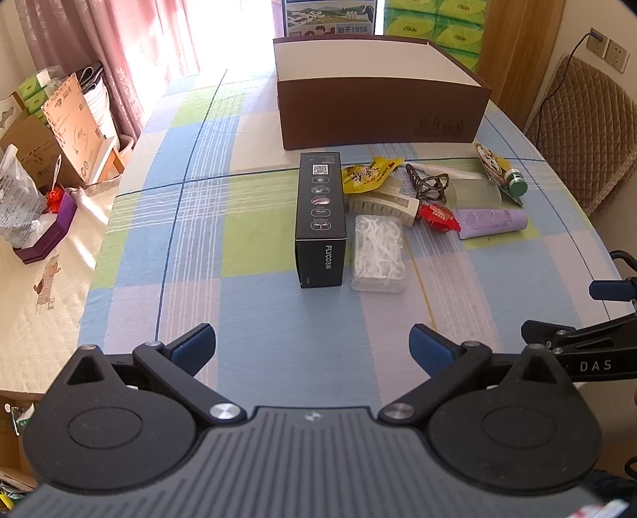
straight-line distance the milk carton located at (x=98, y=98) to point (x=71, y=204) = Not found.
the black carton vs point (x=458, y=380) nearer = Point (x=458, y=380).
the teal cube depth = No teal cube in view.
distance between point (x=538, y=246) and point (x=437, y=256) = 173 mm.
